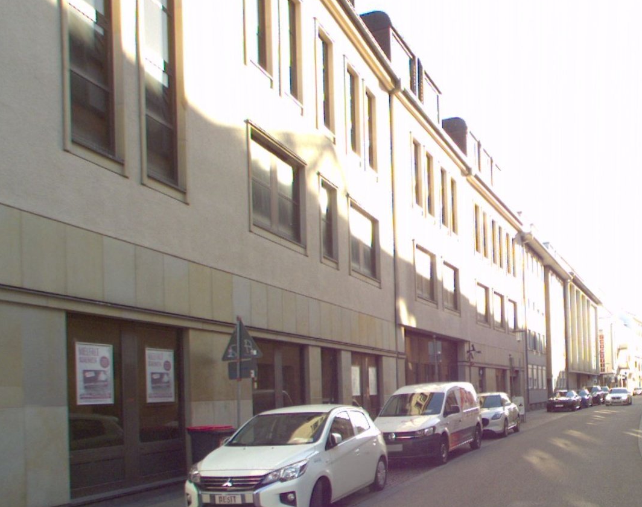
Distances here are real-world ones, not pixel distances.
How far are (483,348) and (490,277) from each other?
4334 millimetres

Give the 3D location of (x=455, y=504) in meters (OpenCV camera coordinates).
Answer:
(1.74, 3.24, 7.19)

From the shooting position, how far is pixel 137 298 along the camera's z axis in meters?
9.96

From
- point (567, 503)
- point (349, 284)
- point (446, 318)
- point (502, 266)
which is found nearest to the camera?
point (567, 503)

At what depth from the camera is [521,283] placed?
122 feet

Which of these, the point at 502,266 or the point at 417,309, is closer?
the point at 417,309

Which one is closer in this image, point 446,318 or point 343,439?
point 343,439

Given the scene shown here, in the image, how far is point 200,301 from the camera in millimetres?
11251

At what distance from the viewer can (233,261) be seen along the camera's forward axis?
40.5 ft

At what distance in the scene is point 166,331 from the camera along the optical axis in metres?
10.6

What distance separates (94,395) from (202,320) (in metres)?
2.48

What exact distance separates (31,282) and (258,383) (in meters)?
5.40

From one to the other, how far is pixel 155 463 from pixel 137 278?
9.57ft

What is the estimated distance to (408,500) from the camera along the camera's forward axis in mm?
7843

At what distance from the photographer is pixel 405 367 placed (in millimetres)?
20403

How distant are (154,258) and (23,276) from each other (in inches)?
90.3

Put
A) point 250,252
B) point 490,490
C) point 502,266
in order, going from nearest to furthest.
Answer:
point 490,490 < point 250,252 < point 502,266

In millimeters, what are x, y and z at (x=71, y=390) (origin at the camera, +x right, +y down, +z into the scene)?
(-3336, 1906, 8787)

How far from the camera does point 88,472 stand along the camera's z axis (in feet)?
28.7

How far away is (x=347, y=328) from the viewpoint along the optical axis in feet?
54.1

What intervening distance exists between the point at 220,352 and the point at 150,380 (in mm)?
1714

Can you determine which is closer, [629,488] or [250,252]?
[629,488]

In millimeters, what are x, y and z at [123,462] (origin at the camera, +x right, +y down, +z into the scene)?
(-2949, 3154, 9344)
